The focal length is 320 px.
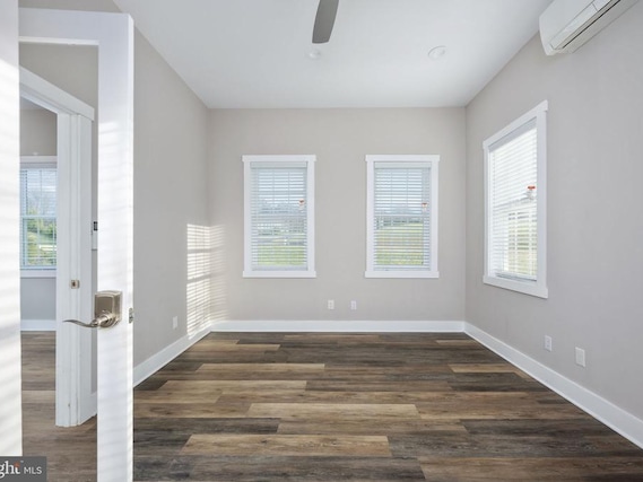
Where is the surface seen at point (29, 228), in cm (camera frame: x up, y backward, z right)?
(17, -455, -398)

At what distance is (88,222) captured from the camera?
2.14 m

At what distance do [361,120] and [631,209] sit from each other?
294 cm

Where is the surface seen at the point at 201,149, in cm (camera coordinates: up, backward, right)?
(112, -401, -146)

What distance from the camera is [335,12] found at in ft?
6.33

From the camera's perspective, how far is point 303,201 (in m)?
4.20

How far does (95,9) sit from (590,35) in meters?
3.28

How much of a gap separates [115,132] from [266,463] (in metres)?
1.70

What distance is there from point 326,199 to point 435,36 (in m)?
2.07

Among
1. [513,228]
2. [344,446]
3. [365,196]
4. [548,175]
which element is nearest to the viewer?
[344,446]

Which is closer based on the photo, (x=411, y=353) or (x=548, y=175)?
(x=548, y=175)

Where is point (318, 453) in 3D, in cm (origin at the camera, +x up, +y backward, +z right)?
(-117, -179, -2)

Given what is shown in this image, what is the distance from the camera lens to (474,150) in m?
3.83

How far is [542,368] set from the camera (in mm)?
2591

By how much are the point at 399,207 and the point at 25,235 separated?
5.06 m

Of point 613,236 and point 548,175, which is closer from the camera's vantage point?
point 613,236

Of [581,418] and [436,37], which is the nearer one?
[581,418]

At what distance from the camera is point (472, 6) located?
2344mm

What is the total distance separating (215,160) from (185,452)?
3308 mm

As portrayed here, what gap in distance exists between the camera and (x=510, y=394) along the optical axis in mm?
2421

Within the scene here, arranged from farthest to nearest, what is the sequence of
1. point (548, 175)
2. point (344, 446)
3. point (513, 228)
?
1. point (513, 228)
2. point (548, 175)
3. point (344, 446)

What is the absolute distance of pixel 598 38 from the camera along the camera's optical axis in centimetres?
204

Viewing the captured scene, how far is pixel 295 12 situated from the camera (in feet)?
8.05
